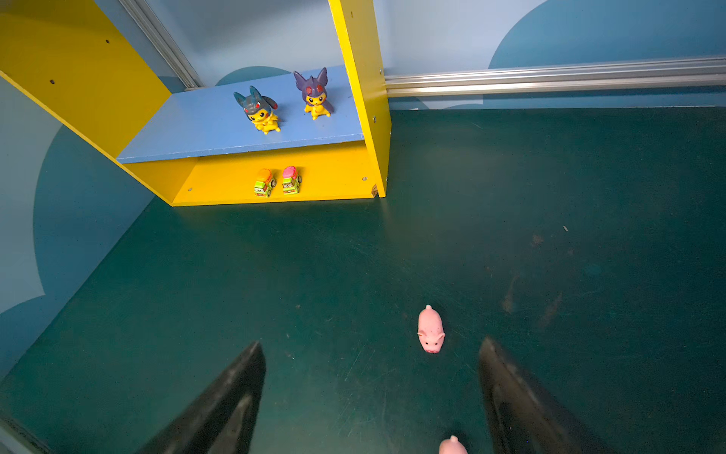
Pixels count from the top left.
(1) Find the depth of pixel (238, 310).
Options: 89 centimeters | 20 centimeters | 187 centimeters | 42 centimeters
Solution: 42 centimeters
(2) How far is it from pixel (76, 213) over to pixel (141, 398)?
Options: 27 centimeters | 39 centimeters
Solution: 39 centimeters
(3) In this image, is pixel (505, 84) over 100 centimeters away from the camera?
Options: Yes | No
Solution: No
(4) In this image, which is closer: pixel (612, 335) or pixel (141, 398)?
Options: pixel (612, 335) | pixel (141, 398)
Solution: pixel (612, 335)
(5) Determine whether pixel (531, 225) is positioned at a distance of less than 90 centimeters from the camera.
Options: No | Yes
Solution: Yes
